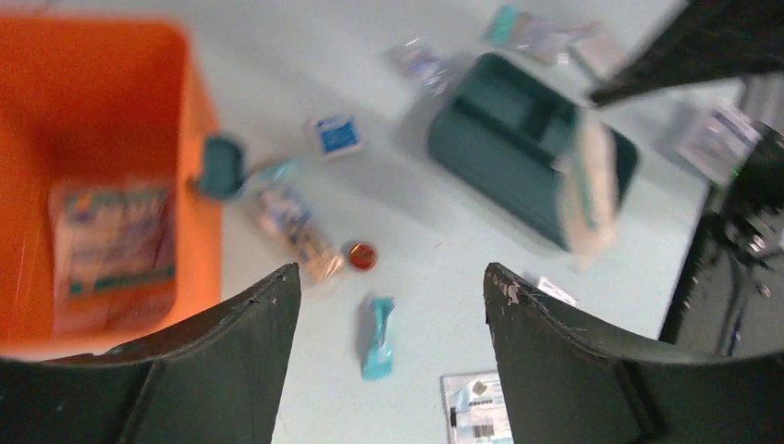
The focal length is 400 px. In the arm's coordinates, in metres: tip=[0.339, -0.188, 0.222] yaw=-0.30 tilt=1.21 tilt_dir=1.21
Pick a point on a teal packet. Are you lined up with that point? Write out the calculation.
Teal packet: at (376, 367)
Where the gripper would land if lowered straight down: (351, 324)
Gap right in the image ≈ 0.023 m
Gap up in the image ≈ -0.036 m
Image right, in the arm's axes = (cos(yaw), sin(yaw)) = (cos(-0.30), sin(-0.30)) = (0.955, -0.296)
Image up, in the arm's axes = (-sin(yaw), cos(yaw)) = (0.296, 0.955)
Move = gap right × image right + gap up × image up = 0.023 × (0.955, -0.296) + (-0.036) × (0.296, 0.955) = (0.011, -0.041) m
New position = tip + move = (0.339, -0.188) + (0.011, -0.041) = (0.350, -0.229) m
Distance to move = √(0.011² + (-0.041)²) = 0.042 m
Lined up (within 0.02 m)? 0.042 ≥ 0.02, so no
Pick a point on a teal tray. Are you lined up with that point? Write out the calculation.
Teal tray: at (502, 129)
Where the gripper would land if lowered straight down: (351, 324)
Gap right in the image ≈ 0.157 m
Gap up in the image ≈ 0.209 m
Image right, in the arm's axes = (cos(yaw), sin(yaw)) = (cos(-0.30), sin(-0.30)) = (0.955, -0.296)
Image up, in the arm's axes = (-sin(yaw), cos(yaw)) = (0.296, 0.955)
Move = gap right × image right + gap up × image up = 0.157 × (0.955, -0.296) + 0.209 × (0.296, 0.955) = (0.212, 0.153) m
New position = tip + move = (0.339, -0.188) + (0.212, 0.153) = (0.551, -0.035) m
Distance to move = √(0.212² + 0.153²) = 0.261 m
Lined up (within 0.02 m)? 0.261 ≥ 0.02, so no
